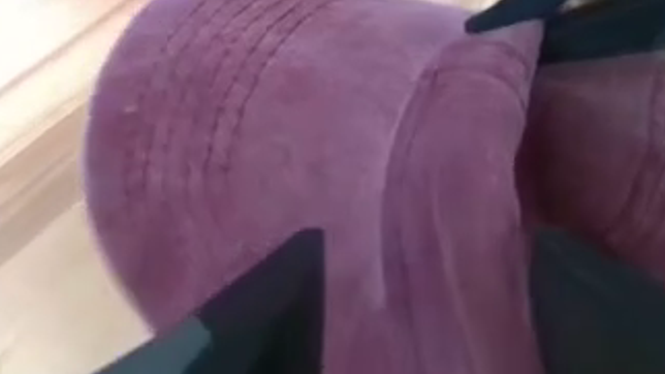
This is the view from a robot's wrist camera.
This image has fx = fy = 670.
What lateral offset do the fingertips have to make up to be aligned with the hat at (308,106) (inches)? Round it.
1 inch left.
Robot self-check: advance 3 inches in gripper direction; still short of the hat at (308,106)? (Y/N)
N.
